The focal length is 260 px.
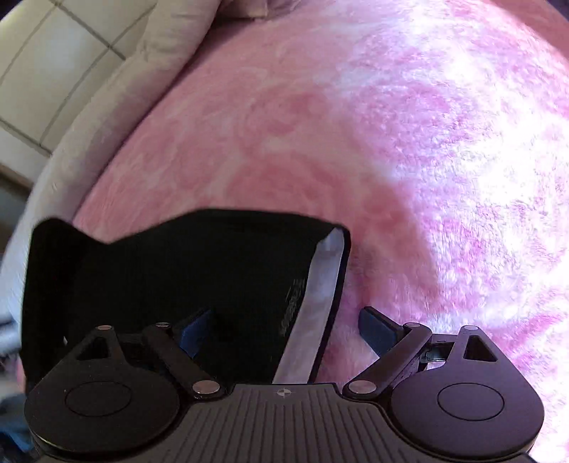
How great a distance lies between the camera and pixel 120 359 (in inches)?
2.48

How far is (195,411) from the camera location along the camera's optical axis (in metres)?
0.049

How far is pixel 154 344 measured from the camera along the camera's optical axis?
78mm

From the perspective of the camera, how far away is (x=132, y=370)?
5.9 centimetres

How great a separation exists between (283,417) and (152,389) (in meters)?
0.032

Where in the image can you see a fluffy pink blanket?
(320,142)

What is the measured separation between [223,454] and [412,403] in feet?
0.141

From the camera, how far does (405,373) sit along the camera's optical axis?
0.068m

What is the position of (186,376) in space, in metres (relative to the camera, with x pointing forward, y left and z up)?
(0.063, 0.025, -0.034)

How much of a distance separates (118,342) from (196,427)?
4.8 centimetres

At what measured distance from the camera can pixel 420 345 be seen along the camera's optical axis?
7.7 centimetres

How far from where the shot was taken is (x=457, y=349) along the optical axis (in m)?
0.069

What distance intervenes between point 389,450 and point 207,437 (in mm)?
36

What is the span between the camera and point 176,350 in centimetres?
7.6

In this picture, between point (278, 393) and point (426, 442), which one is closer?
point (426, 442)

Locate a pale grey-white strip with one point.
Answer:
(316, 306)

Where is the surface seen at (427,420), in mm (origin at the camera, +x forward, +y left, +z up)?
(43, -32, -37)

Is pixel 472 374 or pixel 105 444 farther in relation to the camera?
pixel 472 374
